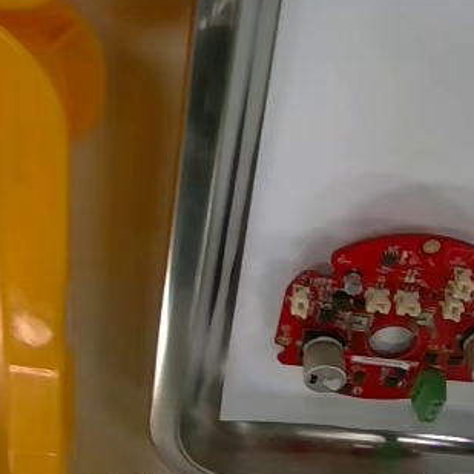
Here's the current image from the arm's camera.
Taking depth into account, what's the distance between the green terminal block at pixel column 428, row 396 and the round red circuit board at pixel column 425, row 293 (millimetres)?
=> 48 mm
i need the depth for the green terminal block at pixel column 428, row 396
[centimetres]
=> 23.8 cm
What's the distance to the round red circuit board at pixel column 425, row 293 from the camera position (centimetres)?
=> 21.9 cm
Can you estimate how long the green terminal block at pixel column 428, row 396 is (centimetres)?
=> 2.2 cm
